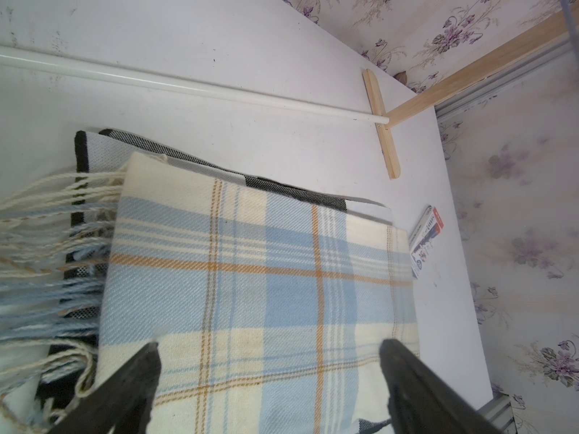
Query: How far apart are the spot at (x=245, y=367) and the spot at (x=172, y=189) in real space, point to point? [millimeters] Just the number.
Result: 172
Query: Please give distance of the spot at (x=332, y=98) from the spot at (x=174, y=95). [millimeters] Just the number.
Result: 282
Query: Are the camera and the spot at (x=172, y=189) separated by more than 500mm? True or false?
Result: False.
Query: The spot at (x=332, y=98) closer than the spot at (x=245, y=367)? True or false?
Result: False.
